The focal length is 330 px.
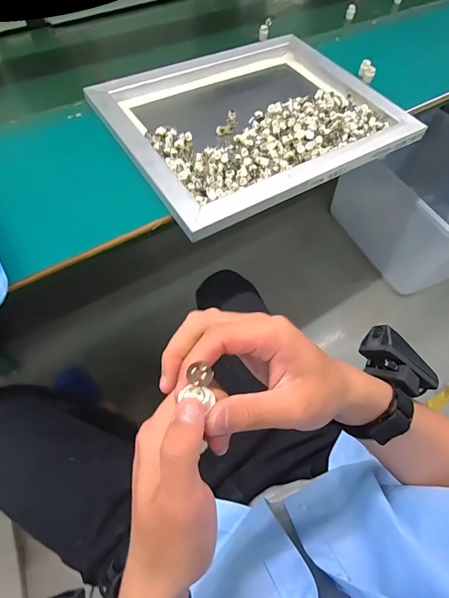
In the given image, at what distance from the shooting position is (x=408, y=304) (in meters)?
1.348

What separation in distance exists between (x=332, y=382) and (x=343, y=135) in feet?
1.788

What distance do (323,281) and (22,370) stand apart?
1.123 metres

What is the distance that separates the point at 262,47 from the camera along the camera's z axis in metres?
0.788

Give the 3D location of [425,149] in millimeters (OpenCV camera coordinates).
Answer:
(876, -653, 1450)

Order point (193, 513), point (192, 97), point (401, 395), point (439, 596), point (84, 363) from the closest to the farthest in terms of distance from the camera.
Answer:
point (193, 513), point (439, 596), point (401, 395), point (192, 97), point (84, 363)

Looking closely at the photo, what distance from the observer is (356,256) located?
141.0cm

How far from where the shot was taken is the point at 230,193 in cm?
53.3

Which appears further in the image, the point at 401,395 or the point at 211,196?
the point at 211,196

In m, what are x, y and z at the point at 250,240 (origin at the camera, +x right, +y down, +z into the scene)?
(0.101, -0.226, 1.274)

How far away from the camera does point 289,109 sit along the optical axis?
0.640m

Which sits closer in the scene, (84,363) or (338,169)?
(338,169)

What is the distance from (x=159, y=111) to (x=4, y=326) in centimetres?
81.1

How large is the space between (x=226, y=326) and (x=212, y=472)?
1.081 ft

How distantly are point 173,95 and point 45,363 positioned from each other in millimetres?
920

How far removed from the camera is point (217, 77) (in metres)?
0.751

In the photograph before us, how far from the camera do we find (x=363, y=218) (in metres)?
1.335

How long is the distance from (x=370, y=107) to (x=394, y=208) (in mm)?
628

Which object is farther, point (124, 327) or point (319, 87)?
point (124, 327)

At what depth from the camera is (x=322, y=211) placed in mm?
1300

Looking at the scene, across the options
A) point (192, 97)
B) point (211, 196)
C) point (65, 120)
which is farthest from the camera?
point (192, 97)

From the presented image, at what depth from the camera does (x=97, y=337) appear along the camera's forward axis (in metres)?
1.213

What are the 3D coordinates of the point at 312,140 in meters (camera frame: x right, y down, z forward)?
(0.159, -0.287, 0.600)
